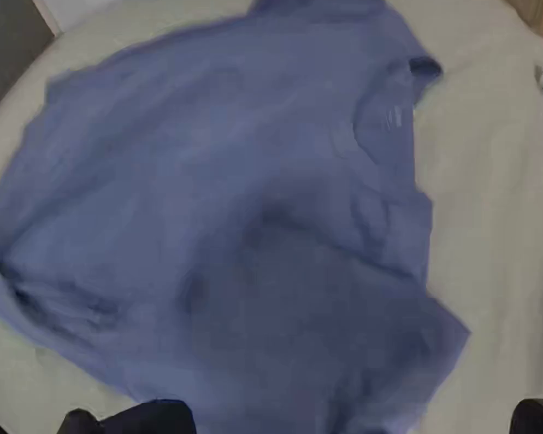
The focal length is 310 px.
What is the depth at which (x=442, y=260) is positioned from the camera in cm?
17.8

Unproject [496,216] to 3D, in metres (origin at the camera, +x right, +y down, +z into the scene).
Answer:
(0.159, -0.005, 0.182)

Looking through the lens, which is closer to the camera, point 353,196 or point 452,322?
point 452,322

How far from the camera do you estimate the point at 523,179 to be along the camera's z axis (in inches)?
7.51

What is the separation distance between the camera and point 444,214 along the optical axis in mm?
193

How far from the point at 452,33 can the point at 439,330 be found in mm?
363

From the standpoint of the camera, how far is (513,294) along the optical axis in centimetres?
15.3

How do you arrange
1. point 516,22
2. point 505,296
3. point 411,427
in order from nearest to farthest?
1. point 411,427
2. point 505,296
3. point 516,22

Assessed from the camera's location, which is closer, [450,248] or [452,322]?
[452,322]

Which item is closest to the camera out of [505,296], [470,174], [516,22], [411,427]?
[411,427]

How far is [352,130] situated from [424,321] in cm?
15.7

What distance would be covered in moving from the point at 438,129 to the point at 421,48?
13.2cm

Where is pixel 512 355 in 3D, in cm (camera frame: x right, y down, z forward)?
(14.5, 8.3, 13.6)

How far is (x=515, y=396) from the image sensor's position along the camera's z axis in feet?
0.40

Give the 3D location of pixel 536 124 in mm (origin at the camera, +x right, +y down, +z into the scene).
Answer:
(243, -102, 214)

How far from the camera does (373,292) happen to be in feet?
0.58

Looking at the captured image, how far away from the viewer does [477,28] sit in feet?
1.01

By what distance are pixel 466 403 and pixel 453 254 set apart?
0.323ft

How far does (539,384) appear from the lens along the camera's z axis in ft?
0.39

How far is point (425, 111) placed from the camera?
0.24m

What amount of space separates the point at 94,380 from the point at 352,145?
25.9 cm

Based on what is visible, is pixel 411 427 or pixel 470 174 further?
pixel 470 174

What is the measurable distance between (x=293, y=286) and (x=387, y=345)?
0.07 meters
